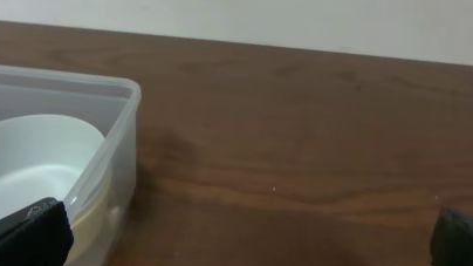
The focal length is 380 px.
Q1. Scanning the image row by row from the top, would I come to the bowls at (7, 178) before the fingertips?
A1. Yes.

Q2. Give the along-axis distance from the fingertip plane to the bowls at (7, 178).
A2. 0.168 meters.

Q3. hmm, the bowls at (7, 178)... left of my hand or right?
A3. Left.

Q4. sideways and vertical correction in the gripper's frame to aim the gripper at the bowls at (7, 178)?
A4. 0.186 meters to the left, 0.110 meters down.

